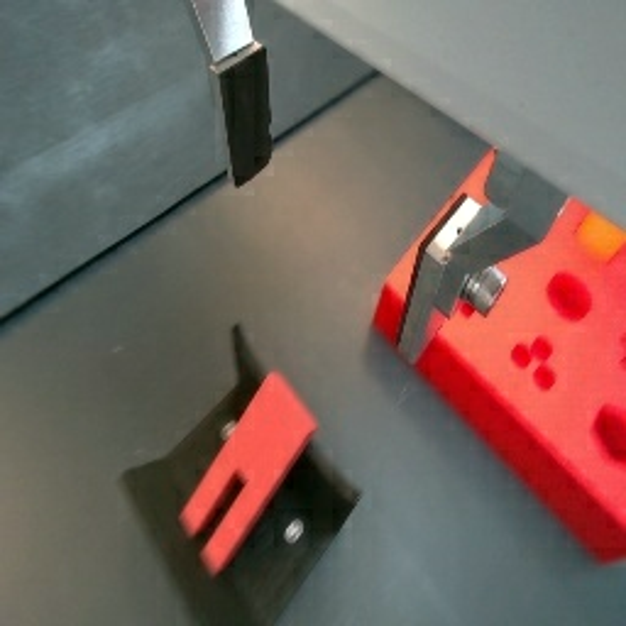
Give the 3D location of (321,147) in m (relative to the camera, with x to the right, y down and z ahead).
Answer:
(0.019, -0.150, 0.462)

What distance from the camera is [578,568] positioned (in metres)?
0.289

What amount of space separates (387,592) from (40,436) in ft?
0.919

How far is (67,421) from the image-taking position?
0.997 ft

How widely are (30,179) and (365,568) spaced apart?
37.2 cm

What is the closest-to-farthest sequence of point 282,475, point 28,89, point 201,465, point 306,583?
1. point 282,475
2. point 306,583
3. point 201,465
4. point 28,89

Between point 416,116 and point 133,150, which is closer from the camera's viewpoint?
point 133,150

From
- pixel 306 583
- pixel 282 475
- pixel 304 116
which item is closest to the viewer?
pixel 282 475

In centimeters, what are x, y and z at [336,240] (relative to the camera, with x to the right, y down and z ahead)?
(3.2, -5.7, 40.3)

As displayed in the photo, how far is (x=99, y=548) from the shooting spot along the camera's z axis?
269mm

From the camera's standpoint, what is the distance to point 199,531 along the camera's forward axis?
26.3 cm

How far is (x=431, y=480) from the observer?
0.308 meters

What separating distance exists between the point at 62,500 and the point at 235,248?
0.715ft

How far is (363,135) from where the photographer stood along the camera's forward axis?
47.7cm

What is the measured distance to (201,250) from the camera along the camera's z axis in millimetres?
384

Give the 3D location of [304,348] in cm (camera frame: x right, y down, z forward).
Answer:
(-0.1, 2.4, 34.8)

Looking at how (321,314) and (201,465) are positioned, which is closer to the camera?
(201,465)

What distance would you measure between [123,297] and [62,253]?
62mm

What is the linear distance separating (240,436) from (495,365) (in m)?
0.199

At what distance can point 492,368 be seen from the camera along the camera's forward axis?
297mm

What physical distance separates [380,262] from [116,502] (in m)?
0.286

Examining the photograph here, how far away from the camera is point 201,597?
0.773 feet
